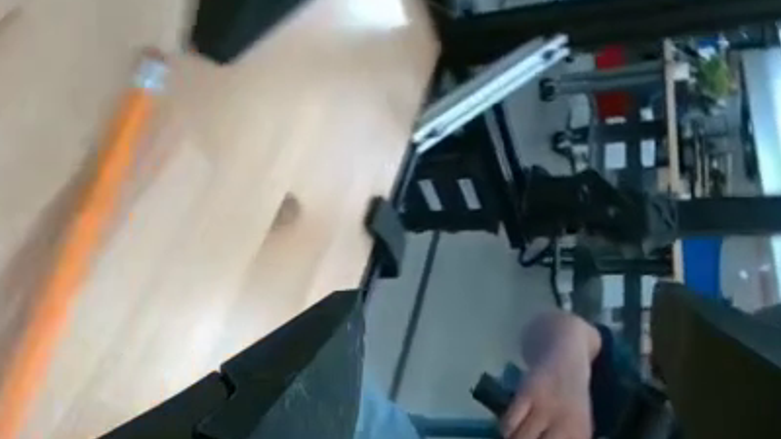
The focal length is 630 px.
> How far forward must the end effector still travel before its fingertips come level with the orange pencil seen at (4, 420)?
2.0 in
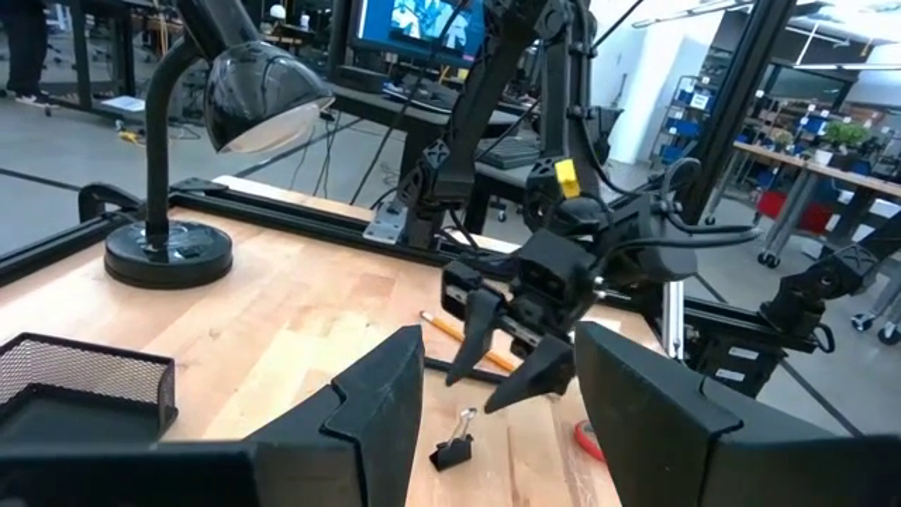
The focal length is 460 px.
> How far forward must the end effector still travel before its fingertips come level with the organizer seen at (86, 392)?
7.1 in
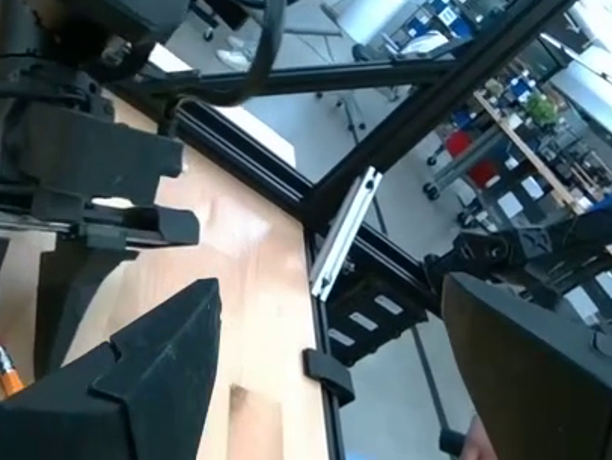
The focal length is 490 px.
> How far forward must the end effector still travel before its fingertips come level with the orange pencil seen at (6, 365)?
3.9 in
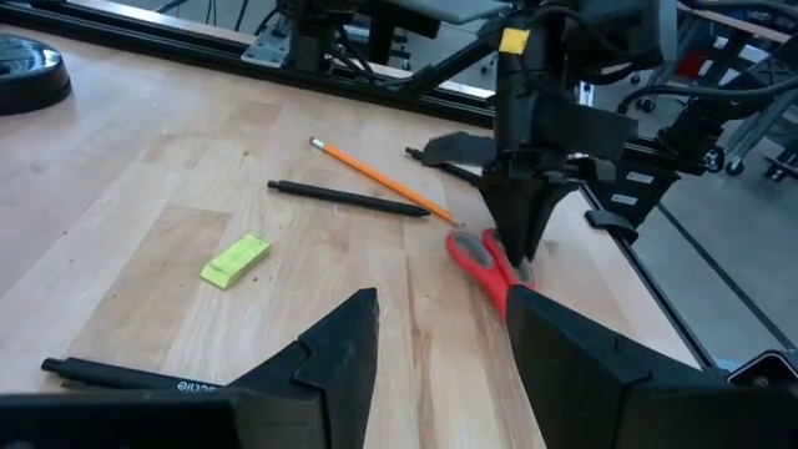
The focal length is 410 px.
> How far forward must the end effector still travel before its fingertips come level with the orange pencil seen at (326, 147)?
13.1 in
